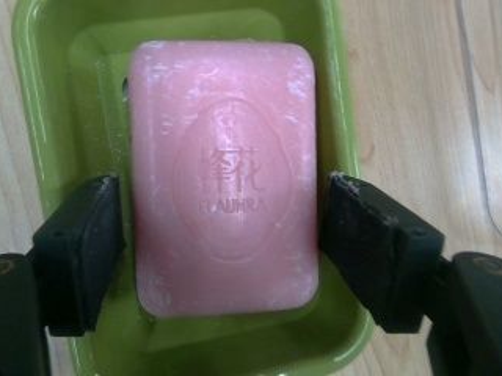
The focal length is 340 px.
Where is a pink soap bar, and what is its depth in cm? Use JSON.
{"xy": [223, 93], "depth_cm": 7.2}
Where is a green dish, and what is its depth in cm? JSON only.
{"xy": [76, 35], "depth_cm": 9.6}
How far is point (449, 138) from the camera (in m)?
0.144
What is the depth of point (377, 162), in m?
0.140
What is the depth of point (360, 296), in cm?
7.3
